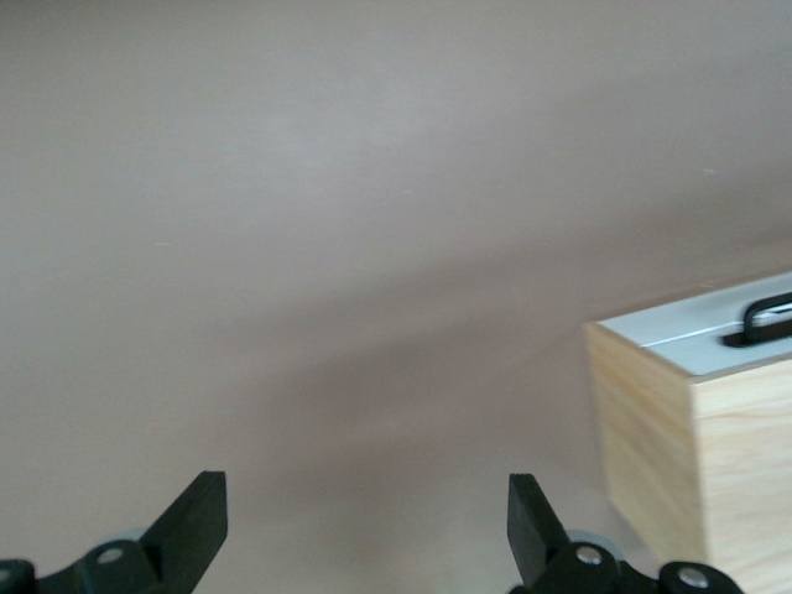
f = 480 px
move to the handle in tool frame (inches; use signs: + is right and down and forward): 13.3, -0.3, 10.9
